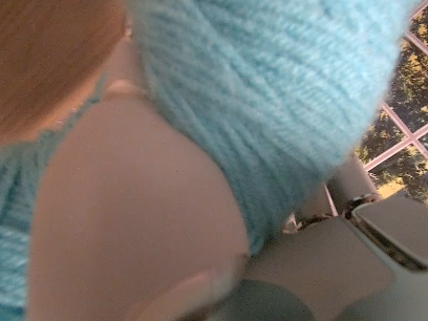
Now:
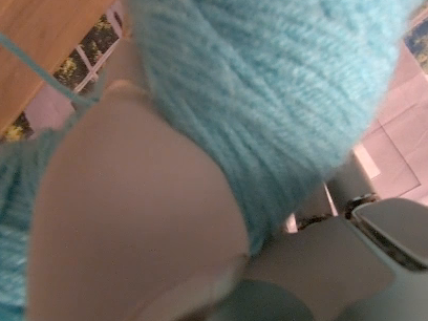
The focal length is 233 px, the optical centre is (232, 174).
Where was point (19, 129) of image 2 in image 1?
out of view
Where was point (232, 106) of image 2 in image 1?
moved
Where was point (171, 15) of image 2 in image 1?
moved
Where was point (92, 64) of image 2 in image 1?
hidden
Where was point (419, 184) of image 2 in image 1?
out of view
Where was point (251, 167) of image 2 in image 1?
moved
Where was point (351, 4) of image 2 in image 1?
moved
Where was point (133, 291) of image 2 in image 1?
moved
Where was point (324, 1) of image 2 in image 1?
moved
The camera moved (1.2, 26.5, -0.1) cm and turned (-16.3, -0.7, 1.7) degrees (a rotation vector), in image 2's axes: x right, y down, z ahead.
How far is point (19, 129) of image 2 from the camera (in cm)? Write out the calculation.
In image 1: out of view, so can't triangulate
Depth ≈ 75.8 cm
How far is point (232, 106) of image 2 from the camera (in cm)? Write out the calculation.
In image 1: it moved, so can't triangulate
Depth ≈ 6.9 cm
